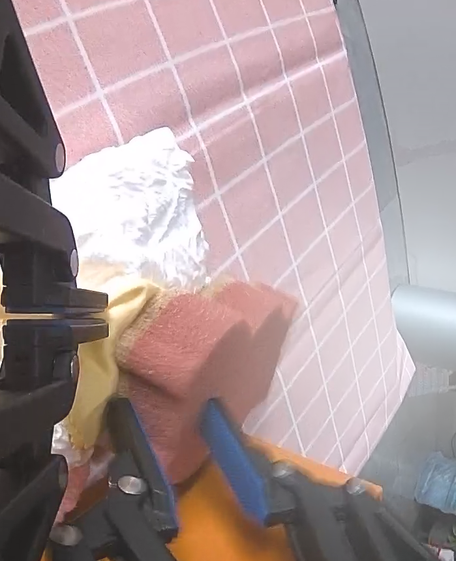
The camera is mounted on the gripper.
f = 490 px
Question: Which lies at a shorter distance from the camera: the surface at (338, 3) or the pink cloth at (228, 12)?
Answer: the pink cloth at (228, 12)

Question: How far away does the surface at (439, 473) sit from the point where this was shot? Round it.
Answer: about 83 inches

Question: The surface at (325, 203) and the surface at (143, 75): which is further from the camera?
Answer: the surface at (325, 203)

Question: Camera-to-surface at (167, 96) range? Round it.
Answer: about 9 inches

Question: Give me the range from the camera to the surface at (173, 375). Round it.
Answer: about 6 inches

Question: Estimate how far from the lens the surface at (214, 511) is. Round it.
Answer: about 7 inches

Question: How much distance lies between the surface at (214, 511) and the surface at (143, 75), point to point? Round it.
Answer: about 8 inches

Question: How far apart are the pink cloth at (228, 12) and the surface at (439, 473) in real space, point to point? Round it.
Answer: about 95 inches

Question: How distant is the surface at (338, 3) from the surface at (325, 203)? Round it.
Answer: about 41 inches

